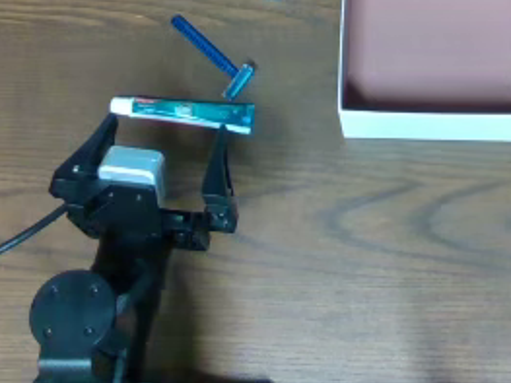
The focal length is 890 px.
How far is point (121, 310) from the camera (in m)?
0.610
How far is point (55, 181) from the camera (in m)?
0.697
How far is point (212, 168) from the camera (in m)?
0.716
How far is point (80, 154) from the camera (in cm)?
71.4
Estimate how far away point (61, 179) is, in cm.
69.7
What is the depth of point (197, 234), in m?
0.693
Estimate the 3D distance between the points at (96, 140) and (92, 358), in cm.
20.0
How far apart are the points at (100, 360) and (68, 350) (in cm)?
2.6
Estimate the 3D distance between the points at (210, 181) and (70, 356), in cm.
17.5
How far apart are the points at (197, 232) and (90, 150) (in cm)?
11.4
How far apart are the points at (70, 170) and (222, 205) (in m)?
0.123
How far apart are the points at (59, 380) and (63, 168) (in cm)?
17.3
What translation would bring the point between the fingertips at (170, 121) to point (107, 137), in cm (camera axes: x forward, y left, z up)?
-0.3, 5.2, -1.3
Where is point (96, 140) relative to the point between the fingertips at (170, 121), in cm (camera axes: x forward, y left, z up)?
-3.2, 5.3, -1.4
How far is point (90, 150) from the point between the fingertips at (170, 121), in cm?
7.1
